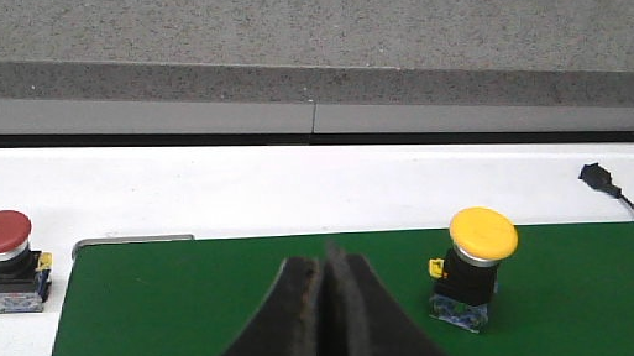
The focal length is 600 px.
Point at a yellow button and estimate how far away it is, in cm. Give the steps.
Pixel: (481, 230)
Endpoints: (452, 218), (514, 249)
Size in the image = √((514 − 452)² + (249 − 218)²) = 69 px
Physical size ≈ 3.8 cm
Distance from the camera = focal length × physical size / size in the image = 600 × 3.8 / 69 = 33.0 cm
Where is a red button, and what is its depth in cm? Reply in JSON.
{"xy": [0, 233], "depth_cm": 40.6}
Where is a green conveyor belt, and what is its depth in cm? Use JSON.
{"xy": [601, 333], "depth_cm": 38.4}
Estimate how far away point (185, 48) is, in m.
0.562
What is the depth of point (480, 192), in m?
0.584
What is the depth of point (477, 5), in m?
0.681
